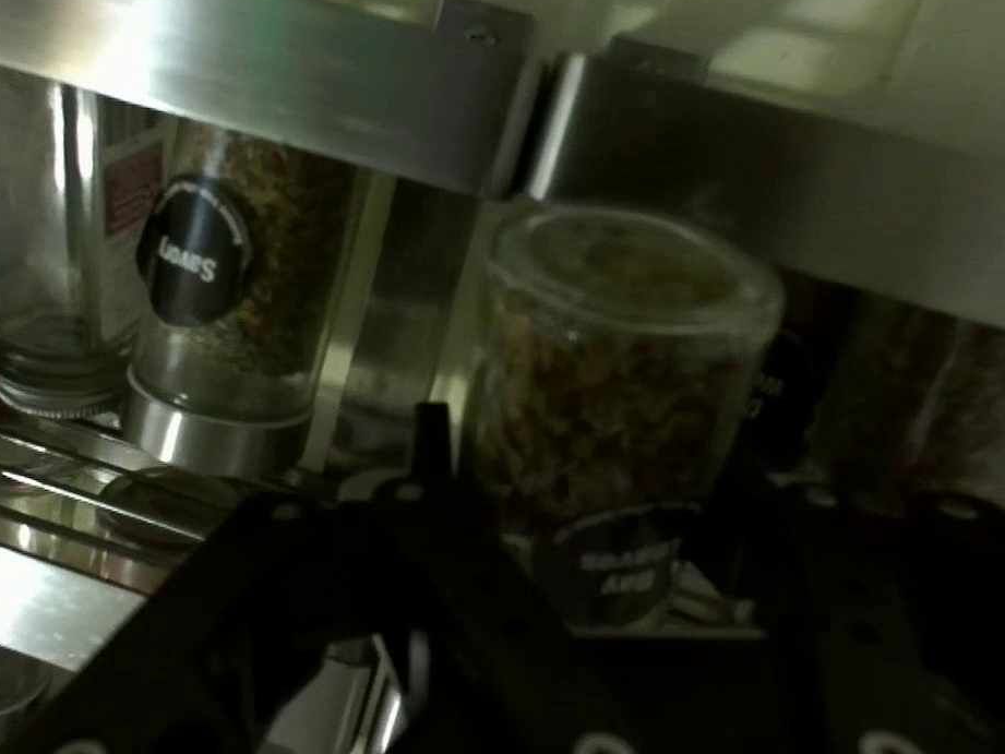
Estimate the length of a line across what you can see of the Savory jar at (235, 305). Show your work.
True size: about 3.9 cm
Opposite edges: (149, 286), (329, 327)
Apparent size = sqrt((329 - 149)^2 + (327 - 286)^2) = 185 px
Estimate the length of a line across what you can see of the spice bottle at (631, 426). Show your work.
True size: about 4.2 cm
Opposite edges: (479, 367), (722, 462)
Apparent size = sqrt((722 - 479)^2 + (462 - 367)^2) = 261 px
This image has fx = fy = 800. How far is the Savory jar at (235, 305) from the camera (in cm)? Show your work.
Distance = focal length * true size / apparent size = 800 * 3.9 / 185 = 16.9 cm
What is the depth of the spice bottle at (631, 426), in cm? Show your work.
Distance = focal length * true size / apparent size = 800 * 4.2 / 261 = 12.9 cm
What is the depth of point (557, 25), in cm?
20.7
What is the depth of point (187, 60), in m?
0.141
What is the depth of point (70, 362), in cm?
21.0
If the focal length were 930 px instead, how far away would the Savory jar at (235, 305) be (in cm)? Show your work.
Distance = focal length * true size / apparent size = 930 * 3.9 / 185 = 19.6 cm
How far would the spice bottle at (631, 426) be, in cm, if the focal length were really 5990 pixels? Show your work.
Distance = focal length * true size / apparent size = 5990 * 4.2 / 261 = 96.4 cm
